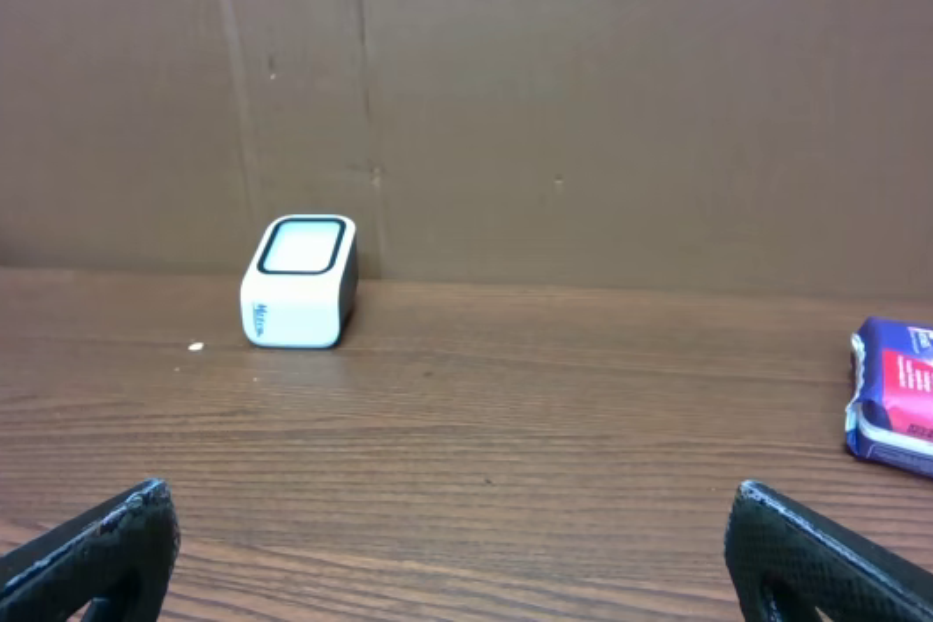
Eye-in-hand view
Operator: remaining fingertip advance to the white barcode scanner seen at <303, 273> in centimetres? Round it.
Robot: To be level with the white barcode scanner seen at <303, 273>, the gripper must still advance 41 centimeters.
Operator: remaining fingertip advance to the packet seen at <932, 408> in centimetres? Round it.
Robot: To be level with the packet seen at <932, 408>, the gripper must still advance 21 centimeters.
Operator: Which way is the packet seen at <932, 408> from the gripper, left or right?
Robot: In this image, the packet seen at <932, 408> sits on the gripper's right.
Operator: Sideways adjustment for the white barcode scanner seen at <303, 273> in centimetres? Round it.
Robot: The left-right offset of the white barcode scanner seen at <303, 273> with respect to the end effector is 13 centimeters to the left.
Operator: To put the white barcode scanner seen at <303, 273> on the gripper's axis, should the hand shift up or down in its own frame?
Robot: To aim directly at the white barcode scanner seen at <303, 273>, the end effector must shift, in its own frame, down.
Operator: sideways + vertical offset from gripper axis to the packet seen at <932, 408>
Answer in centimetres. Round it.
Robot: Aligning the claw with the packet seen at <932, 408> in the gripper frame takes 29 centimeters to the right and 13 centimeters down.
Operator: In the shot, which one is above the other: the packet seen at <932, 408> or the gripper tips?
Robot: In the shot, the packet seen at <932, 408> is above the gripper tips.
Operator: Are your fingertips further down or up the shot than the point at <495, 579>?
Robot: In the shot, the fingertips appear further up.
